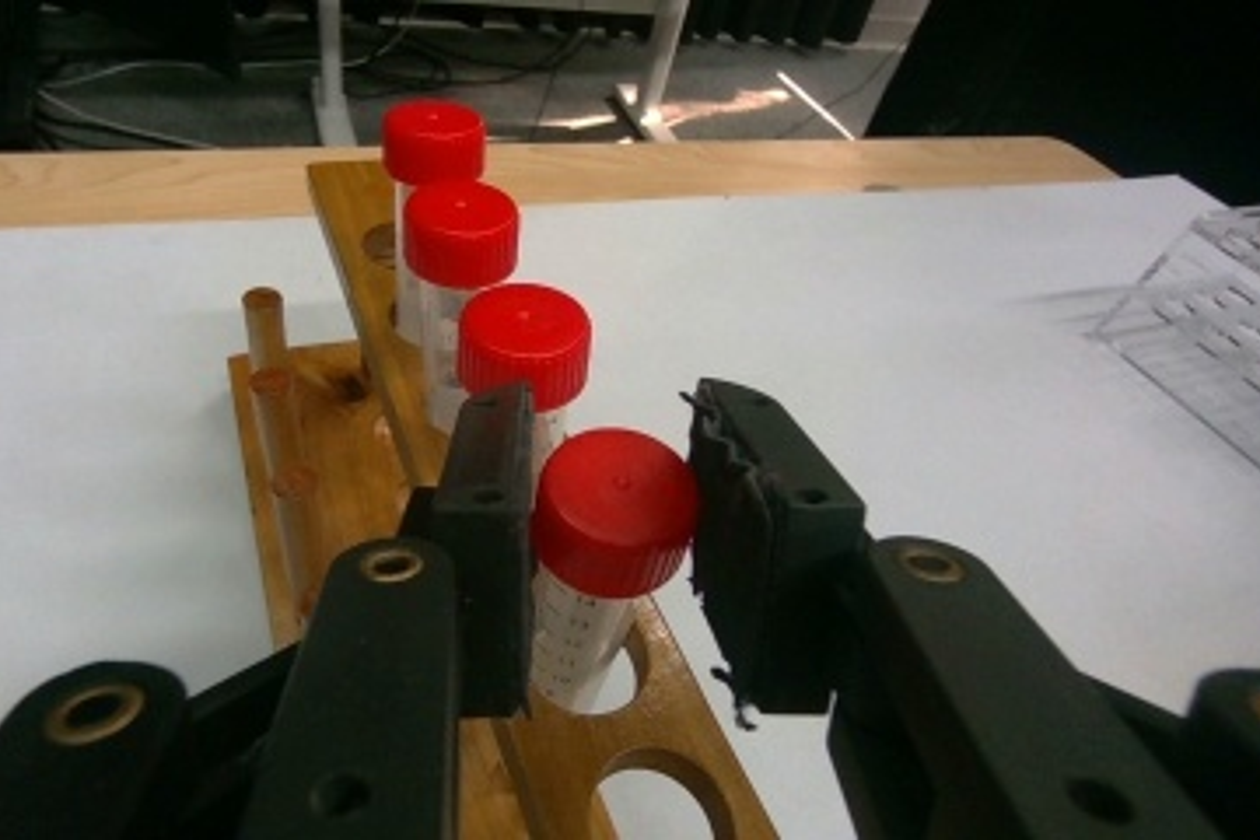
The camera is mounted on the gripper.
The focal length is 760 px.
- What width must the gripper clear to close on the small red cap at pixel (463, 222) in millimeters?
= 20
